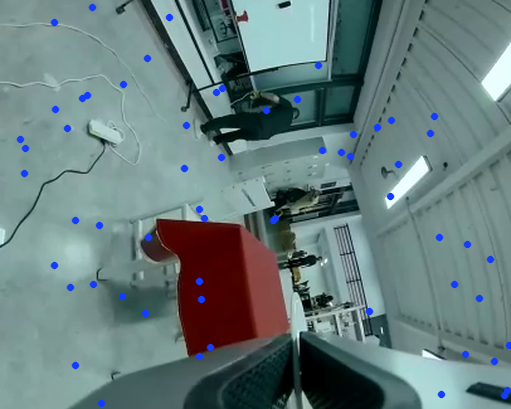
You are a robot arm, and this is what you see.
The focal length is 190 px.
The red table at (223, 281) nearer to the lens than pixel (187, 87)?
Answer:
Yes
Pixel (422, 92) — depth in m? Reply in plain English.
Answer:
The camera is separated from pixel (422, 92) by 1.49 m.
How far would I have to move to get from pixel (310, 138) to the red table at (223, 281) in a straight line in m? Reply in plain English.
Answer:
The direct distance between pixel (310, 138) and the red table at (223, 281) works out to 3.01 m.
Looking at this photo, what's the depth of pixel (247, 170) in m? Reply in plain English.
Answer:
Seen from the camera, pixel (247, 170) lies at a depth of 3.15 m.
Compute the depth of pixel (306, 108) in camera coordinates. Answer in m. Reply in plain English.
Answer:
The z-distance from the camera to pixel (306, 108) is 2.84 m.
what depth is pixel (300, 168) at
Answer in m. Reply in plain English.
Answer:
Pixel (300, 168) lies at roughly 3.23 m from the camera.
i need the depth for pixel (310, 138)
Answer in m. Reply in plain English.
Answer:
The scene depth at pixel (310, 138) is 3.04 m.
